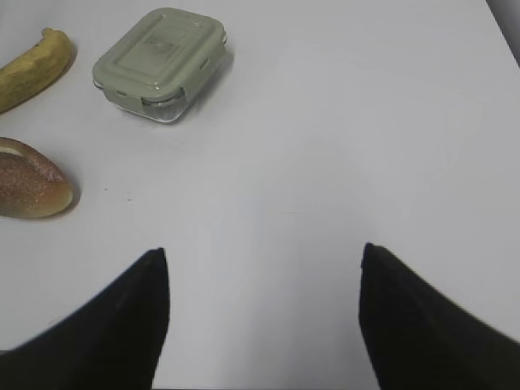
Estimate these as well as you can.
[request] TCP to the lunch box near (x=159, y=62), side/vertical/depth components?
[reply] left: 4.0 inches; up: 0.5 inches; forward: 13.9 inches
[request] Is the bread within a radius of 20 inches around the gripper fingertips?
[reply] yes
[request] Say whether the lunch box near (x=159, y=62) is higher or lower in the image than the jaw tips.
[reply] higher
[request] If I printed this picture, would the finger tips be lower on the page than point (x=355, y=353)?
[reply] no
